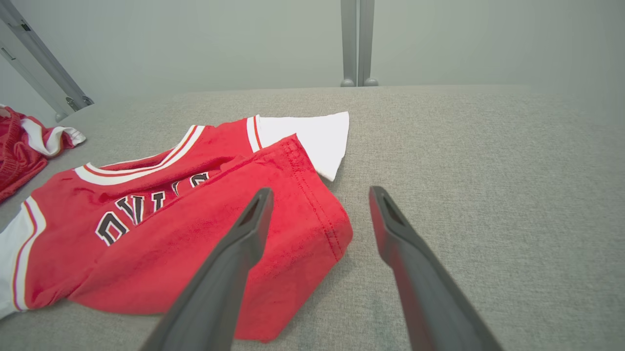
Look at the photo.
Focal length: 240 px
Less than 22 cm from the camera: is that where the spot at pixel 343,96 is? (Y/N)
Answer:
N
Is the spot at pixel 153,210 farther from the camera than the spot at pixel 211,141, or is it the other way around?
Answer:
the spot at pixel 211,141
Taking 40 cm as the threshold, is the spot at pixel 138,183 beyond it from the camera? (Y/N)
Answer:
N
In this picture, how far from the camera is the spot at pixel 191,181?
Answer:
approximately 24.6 cm
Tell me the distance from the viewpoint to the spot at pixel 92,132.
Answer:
approximately 39.6 cm
